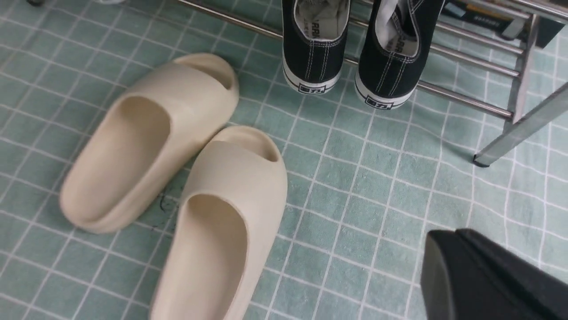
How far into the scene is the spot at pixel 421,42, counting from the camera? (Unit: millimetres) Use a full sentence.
Relative to the camera, the spot at pixel 421,42 sits at a depth of 405 millimetres.
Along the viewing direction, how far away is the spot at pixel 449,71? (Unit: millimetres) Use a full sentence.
The camera is separated from the spot at pixel 449,71 by 564 millimetres.
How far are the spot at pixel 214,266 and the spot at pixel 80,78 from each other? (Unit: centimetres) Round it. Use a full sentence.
Going straight from the spot at pixel 214,266 to the spot at pixel 80,78 covers 32 centimetres.
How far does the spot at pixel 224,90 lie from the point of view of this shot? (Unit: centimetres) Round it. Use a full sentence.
The spot at pixel 224,90 appears at a camera distance of 50 centimetres.
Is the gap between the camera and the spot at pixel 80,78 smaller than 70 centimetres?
Yes.
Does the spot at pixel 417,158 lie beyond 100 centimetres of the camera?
No.
